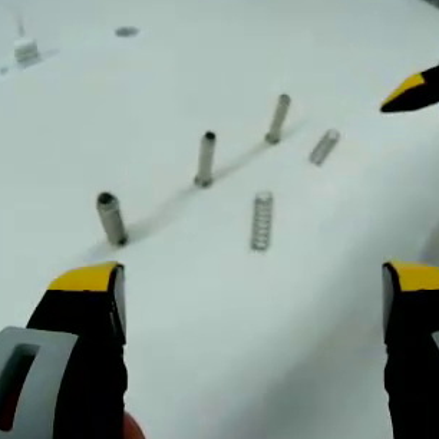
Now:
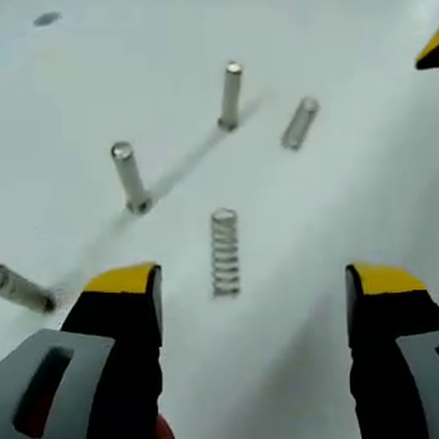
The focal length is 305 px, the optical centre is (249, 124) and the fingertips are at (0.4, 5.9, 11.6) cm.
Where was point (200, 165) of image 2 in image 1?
[247, 165]
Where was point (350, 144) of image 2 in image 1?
[359, 168]
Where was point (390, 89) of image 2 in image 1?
[398, 131]
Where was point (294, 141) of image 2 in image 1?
[318, 159]
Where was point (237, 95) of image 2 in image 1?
[283, 117]
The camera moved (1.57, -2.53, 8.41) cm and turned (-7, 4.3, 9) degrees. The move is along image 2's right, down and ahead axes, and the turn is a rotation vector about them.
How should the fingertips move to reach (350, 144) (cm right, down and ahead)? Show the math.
Same point in image 1: (359, 168)
Lens distortion: small
Corrected for the turn = (359, 168) rotated by (7, -4.3, -9) degrees = (336, 115)
Disparity in y = 115 - 144 = -29 px
Pixels from centre = 115 - 124 = -9 px
Depth = (focal length × move down - pixels from centre × move ahead) / disparity = (305 × (-2.53) - (-9) × 8.41) / (-29) = (-771.65 - (-75.69)) / (-29) = -695.96 / (-29) = 24.0 cm
Right of the camera ≈ 8.3 cm
Down from the camera ≈ 1.6 cm
From the fingertips = (right, down, depth) - fingertips = (8.3, 1.6, 24.0) - (0.4, 5.9, 11.6) = (7.9, -4.3, 12.4) cm
If I closed now, would that point be between the fingertips? no
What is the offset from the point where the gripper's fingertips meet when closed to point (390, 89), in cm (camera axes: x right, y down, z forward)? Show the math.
Same point in image 1: (398, 131)
Lens distortion: too large to triangulate
Depth ≈ 30.7 cm
Right of the camera ≈ 15.5 cm
Down from the camera ≈ -3.9 cm
From the fingertips = (right, down, depth) - fingertips = (15.5, -3.9, 30.7) - (0.4, 5.9, 11.6) = (15.1, -9.8, 19.1) cm
If I closed now, would that point be between the fingertips? no
